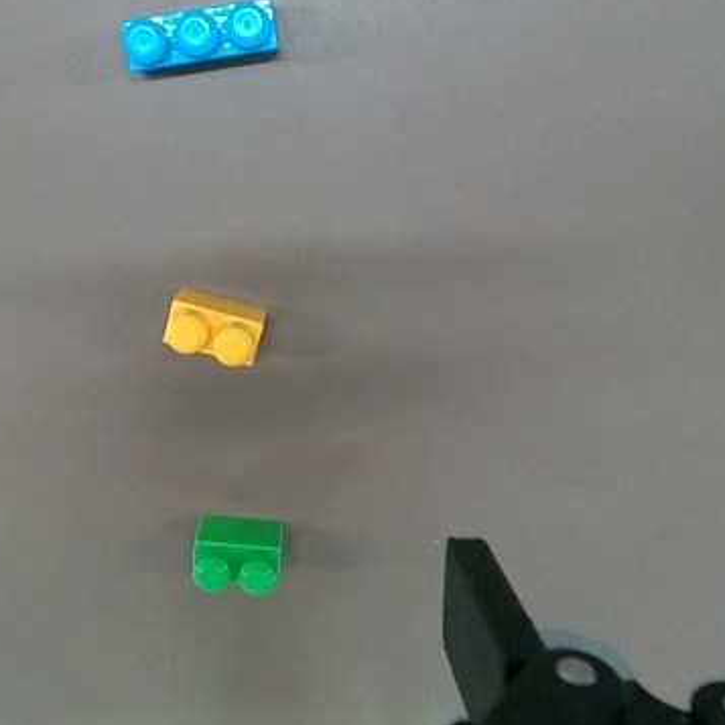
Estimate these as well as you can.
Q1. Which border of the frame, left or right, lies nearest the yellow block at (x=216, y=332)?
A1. Left

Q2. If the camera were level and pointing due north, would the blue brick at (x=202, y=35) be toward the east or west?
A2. West

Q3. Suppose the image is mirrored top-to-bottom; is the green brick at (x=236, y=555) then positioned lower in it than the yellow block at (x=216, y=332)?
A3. No

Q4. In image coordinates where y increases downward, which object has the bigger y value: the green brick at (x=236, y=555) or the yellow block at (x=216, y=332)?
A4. The green brick

